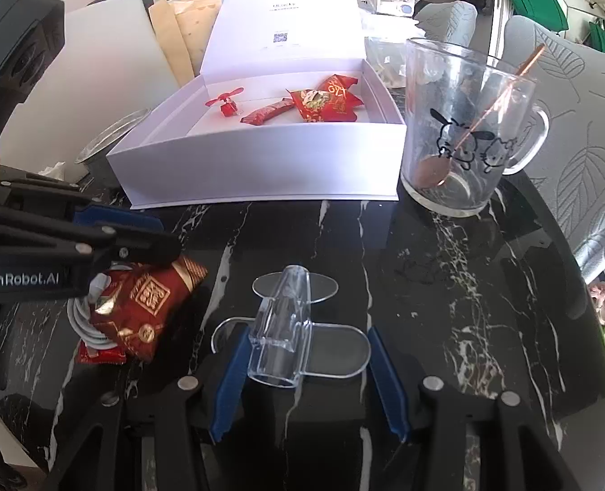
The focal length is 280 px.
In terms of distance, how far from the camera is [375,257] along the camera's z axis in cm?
15.8

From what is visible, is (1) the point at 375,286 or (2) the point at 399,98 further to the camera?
(2) the point at 399,98

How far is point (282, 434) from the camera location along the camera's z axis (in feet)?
0.33

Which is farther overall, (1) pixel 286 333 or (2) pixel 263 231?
(2) pixel 263 231

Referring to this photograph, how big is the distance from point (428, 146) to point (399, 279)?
8.1 cm

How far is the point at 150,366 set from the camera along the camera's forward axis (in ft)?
0.41

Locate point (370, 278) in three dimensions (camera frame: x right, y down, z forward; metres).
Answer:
(0.038, 0.018, 0.149)

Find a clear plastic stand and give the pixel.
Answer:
[279,328]

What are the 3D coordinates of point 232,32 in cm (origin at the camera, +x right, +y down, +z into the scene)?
(-10.5, -31.7, 31.0)

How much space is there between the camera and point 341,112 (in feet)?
0.81

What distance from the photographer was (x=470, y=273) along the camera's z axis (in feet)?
0.47

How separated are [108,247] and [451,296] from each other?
0.17 metres

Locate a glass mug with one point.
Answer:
(468, 126)

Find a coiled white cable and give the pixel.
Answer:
(81, 319)

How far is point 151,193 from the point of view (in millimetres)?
199

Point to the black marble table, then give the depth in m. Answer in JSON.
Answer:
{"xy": [445, 283], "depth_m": 0.142}

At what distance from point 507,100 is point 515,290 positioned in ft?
0.36

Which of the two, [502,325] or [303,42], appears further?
[303,42]

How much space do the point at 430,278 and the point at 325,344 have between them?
0.234 ft

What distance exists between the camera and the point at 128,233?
0.337ft

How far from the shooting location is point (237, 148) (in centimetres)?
16.7
